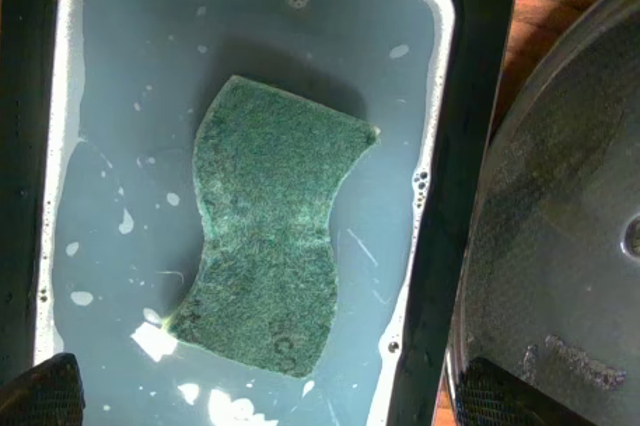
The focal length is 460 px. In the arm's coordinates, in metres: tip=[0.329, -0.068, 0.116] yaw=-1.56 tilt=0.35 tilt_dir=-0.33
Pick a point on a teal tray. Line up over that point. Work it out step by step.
Teal tray: pixel (23, 177)
Going straight down, the gripper lands at: (239, 269)
Offset right in the picture ~ -0.088 m
Offset up in the picture ~ 0.038 m
Picture right, in the arm's axes = (cos(yaw), sin(yaw)) = (cos(-1.56), sin(-1.56)) = (0.011, -1.000)
Picture up, in the arm's axes = (-sin(yaw), cos(yaw)) = (1.000, 0.011)
Move = offset right * picture right + offset up * picture up = -0.088 * (0.011, -1.000) + 0.038 * (1.000, 0.011) = (0.037, 0.088) m
New position = tip + move = (0.329, -0.068) + (0.037, 0.088) = (0.366, 0.020) m
Distance to move = sqrt(0.037**2 + 0.088**2) = 0.095 m
Lined up to begin with (within 0.02 m)? 0.095 >= 0.02, so no
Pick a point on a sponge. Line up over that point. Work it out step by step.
Sponge: pixel (268, 233)
Going straight down, the gripper lands at: (239, 269)
Offset right in the picture ~ 0.012 m
Offset up in the picture ~ 0.015 m
Picture right, in the arm's axes = (cos(yaw), sin(yaw)) = (cos(-1.56), sin(-1.56)) = (0.011, -1.000)
Picture up, in the arm's axes = (-sin(yaw), cos(yaw)) = (1.000, 0.011)
Move = offset right * picture right + offset up * picture up = 0.012 * (0.011, -1.000) + 0.015 * (1.000, 0.011) = (0.015, -0.012) m
New position = tip + move = (0.329, -0.068) + (0.015, -0.012) = (0.344, -0.080) m
Distance to move = sqrt(0.015**2 + (-0.012)**2) = 0.019 m
Lined up to begin with (within 0.02 m)? 0.019 < 0.02, so yes
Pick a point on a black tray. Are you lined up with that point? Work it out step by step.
Black tray: pixel (475, 9)
Going straight down, the gripper lands at: (239, 269)
Offset right in the picture ~ 0.102 m
Offset up in the picture ~ 0.113 m
Picture right, in the arm's axes = (cos(yaw), sin(yaw)) = (cos(-1.56), sin(-1.56)) = (0.011, -1.000)
Picture up, in the arm's axes = (-sin(yaw), cos(yaw)) = (1.000, 0.011)
Move = offset right * picture right + offset up * picture up = 0.102 * (0.011, -1.000) + 0.113 * (1.000, 0.011) = (0.114, -0.101) m
New position = tip + move = (0.329, -0.068) + (0.114, -0.101) = (0.443, -0.169) m
Distance to move = sqrt(0.114**2 + (-0.101)**2) = 0.152 m
Lined up (within 0.02 m)? 0.152 >= 0.02, so no
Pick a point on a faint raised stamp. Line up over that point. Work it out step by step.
Faint raised stamp: pixel (574, 365)
Going straight down, the gripper lands at: (239, 269)
Offset right in the picture ~ 0.183 m
Offset up in the picture ~ -0.061 m
Picture right, in the arm's axes = (cos(yaw), sin(yaw)) = (cos(-1.56), sin(-1.56)) = (0.011, -1.000)
Picture up, in the arm's axes = (-sin(yaw), cos(yaw)) = (1.000, 0.011)
Move = offset right * picture right + offset up * picture up = 0.183 * (0.011, -1.000) + (-0.061) * (1.000, 0.011) = (-0.059, -0.184) m
New position = tip + move = (0.329, -0.068) + (-0.059, -0.184) = (0.270, -0.252) m
Distance to move = sqrt((-0.059)**2 + (-0.184)**2) = 0.193 m
Lined up to begin with (within 0.02 m)? 0.193 >= 0.02, so no
